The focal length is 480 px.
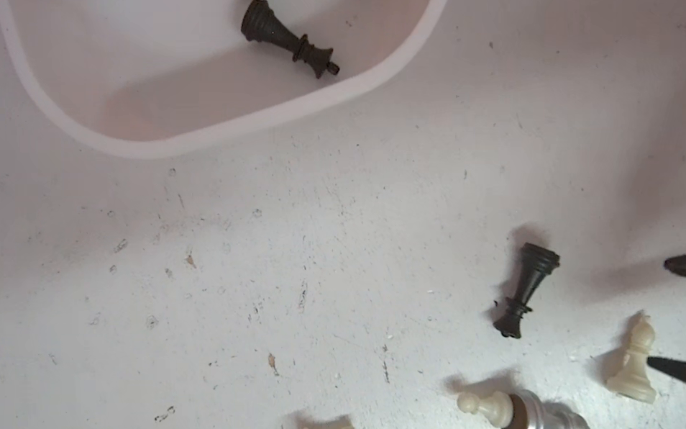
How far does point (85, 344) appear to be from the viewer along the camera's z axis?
0.231 m

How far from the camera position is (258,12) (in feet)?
0.725

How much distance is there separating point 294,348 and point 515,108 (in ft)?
0.502

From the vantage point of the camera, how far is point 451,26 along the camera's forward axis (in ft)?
0.794

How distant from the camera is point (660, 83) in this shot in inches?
9.62

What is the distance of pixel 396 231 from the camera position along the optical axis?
0.237 metres

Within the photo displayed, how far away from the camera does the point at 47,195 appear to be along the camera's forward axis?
0.763ft

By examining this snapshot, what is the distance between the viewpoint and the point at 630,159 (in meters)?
0.243

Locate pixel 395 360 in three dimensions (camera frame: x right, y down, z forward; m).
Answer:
(0.025, 0.068, 0.236)

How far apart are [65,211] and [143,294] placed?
55 millimetres

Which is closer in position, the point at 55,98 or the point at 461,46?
the point at 55,98

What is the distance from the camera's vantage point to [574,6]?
244 millimetres

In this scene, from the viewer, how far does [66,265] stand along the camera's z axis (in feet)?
0.760

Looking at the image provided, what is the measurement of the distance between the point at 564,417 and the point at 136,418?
0.684 feet

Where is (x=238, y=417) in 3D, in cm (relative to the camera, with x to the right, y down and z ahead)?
(-5.3, 9.5, 23.2)

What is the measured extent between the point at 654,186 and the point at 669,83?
46mm

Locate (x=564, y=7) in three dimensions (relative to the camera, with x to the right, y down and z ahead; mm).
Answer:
(104, -91, 244)

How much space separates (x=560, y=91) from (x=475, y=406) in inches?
5.75

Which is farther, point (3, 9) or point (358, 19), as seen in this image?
point (358, 19)

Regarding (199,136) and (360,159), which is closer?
(199,136)

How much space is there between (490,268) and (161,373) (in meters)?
0.170
